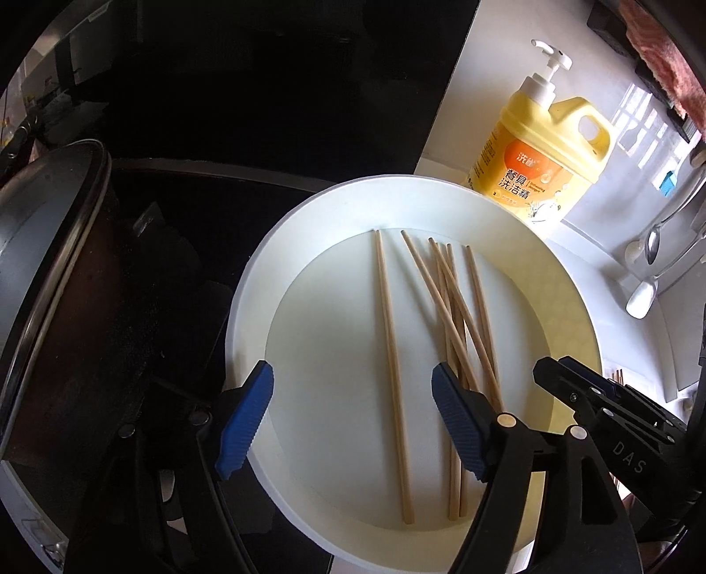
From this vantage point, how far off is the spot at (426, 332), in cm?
20.5 cm
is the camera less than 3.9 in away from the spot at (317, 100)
nope
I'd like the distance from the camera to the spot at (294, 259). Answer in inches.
7.6 in
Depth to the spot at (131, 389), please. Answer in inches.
3.6 in
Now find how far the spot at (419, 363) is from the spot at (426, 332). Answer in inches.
1.1 in
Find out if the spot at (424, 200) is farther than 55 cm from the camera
nope
